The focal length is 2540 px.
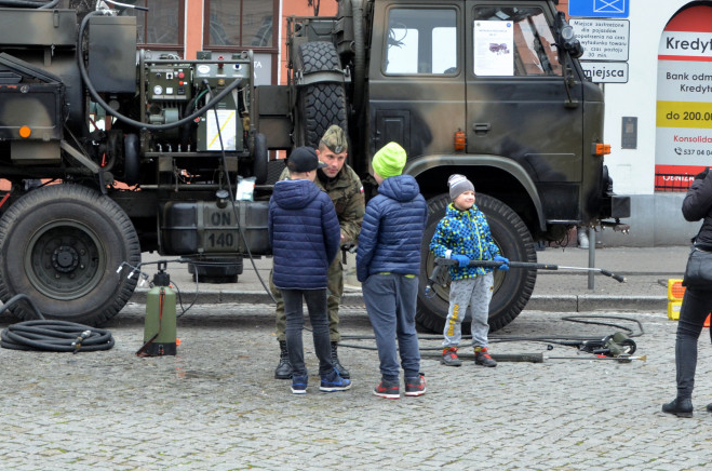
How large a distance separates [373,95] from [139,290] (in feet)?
17.4

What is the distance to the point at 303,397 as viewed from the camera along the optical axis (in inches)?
600

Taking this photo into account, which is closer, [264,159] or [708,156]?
[264,159]

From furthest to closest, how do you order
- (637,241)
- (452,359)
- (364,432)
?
1. (637,241)
2. (452,359)
3. (364,432)

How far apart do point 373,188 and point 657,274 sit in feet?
27.6

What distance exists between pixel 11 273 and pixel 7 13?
2021mm

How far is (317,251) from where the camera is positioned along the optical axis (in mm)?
15381

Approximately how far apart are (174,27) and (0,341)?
17437mm

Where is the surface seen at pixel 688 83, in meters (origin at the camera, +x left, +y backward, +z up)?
(-4.75, -36.33, 2.17)

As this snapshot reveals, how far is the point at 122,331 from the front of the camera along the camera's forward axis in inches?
796

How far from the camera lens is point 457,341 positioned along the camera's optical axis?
58.5 feet

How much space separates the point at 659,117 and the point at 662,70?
2.19 ft

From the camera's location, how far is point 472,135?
66.7ft

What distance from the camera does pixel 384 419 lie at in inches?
554

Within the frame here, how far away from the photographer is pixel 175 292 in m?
17.7

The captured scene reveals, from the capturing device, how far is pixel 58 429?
13.2 meters

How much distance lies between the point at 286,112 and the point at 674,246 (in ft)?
49.4

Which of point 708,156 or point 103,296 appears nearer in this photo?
point 103,296

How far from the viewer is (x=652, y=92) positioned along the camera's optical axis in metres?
35.7

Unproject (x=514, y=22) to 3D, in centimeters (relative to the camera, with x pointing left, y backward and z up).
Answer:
(-128, -2053, 173)

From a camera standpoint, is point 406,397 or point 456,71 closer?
point 406,397

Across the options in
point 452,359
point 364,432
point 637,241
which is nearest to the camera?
point 364,432

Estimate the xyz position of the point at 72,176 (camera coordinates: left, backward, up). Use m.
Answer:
(2.30, -20.57, 0.48)
